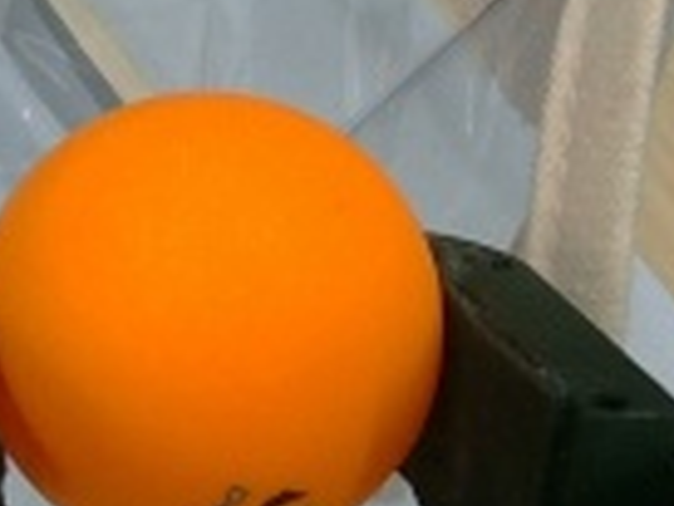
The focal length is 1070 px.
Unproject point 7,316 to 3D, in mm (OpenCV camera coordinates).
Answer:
(-26, 5, 81)

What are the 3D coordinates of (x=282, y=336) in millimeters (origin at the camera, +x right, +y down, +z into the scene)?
(-4, 6, 78)

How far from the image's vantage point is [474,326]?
8.7 centimetres

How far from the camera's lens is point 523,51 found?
12.5cm

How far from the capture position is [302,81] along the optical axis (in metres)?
0.35

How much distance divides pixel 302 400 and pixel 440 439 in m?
0.02

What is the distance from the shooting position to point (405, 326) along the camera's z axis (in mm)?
86

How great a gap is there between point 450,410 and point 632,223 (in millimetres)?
33

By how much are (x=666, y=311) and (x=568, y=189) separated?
0.24 m

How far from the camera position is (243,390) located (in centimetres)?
7.7

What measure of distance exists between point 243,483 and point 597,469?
2.4 centimetres

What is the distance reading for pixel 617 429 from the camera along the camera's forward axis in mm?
75

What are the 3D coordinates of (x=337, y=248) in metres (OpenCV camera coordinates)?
(0.000, 0.000, 0.083)

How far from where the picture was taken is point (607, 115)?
0.11 m

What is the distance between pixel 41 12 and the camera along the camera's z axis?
0.33m

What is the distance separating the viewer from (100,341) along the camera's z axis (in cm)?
7.7
